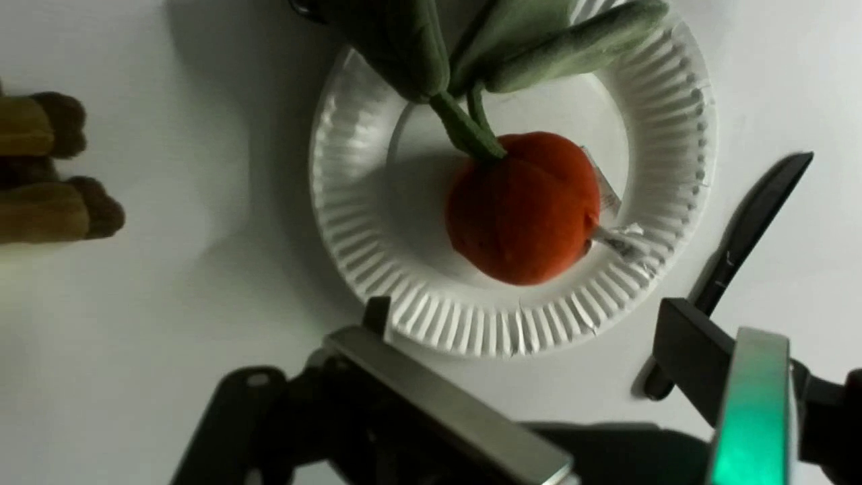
Tell me if the round red toy is wider than 30 mm. Answer yes or no.
=> Yes.
Work out how far the round red toy is from the camera's viewpoint. Report lengths in mm. Roughly is fine.
=> 216 mm.
Camera distance of the white paper plate (mm)? Roughly is fine.
=> 308 mm.
How far away does the black knife sit from the point where this was shot (mm)? Roughly is fine.
=> 309 mm.
